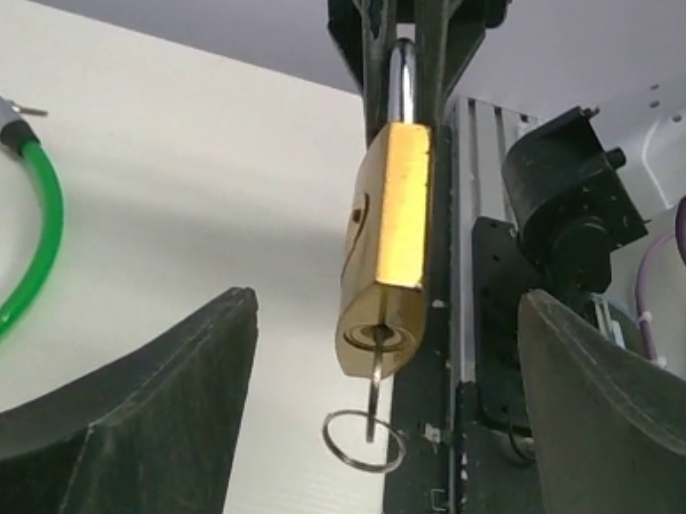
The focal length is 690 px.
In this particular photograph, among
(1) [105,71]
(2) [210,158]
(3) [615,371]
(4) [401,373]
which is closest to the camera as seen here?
(3) [615,371]

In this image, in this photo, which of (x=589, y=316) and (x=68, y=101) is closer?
(x=589, y=316)

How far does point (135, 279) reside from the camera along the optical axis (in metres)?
0.442

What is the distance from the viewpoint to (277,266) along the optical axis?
478 millimetres

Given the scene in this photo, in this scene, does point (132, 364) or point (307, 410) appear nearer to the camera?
point (132, 364)

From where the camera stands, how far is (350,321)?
5.23 inches

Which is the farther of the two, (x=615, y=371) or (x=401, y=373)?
(x=401, y=373)

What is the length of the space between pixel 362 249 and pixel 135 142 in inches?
17.62

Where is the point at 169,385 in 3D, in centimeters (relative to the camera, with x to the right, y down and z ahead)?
(-2.4, 1.8, 9.8)

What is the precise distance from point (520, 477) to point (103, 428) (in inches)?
14.10

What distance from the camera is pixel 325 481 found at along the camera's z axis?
0.371m

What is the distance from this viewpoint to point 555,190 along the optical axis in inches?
15.09

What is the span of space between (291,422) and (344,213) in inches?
7.69

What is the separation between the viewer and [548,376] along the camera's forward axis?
12.3 cm

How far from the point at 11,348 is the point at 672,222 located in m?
0.554

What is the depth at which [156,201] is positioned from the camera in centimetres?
49.8

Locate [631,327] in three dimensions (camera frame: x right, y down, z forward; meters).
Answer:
(0.221, 0.054, 0.514)

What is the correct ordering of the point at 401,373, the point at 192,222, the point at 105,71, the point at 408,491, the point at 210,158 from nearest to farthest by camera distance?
the point at 408,491 → the point at 401,373 → the point at 192,222 → the point at 210,158 → the point at 105,71

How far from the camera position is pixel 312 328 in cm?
44.5

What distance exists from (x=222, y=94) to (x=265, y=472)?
1.201 ft

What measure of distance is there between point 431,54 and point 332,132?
0.454 m

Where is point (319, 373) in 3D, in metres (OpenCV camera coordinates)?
(-0.013, 0.069, 0.422)

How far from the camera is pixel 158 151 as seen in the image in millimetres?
540
